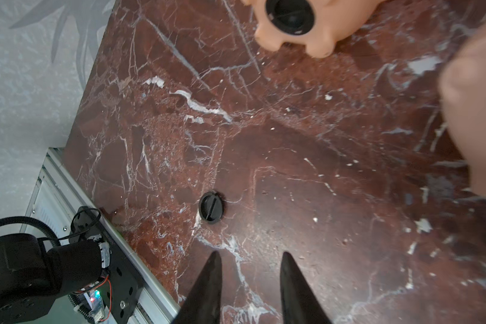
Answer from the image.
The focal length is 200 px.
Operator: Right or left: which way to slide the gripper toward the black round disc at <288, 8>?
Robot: right
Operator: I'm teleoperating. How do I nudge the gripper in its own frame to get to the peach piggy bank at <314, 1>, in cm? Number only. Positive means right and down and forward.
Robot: [+4.6, -10.9, +11.4]
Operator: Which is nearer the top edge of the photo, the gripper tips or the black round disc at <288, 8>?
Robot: The black round disc at <288, 8>
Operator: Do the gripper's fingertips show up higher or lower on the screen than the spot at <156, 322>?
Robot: Higher
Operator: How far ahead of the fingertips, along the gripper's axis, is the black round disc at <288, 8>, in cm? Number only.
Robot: 13.5
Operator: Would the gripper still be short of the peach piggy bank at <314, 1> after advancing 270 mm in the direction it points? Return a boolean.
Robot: False
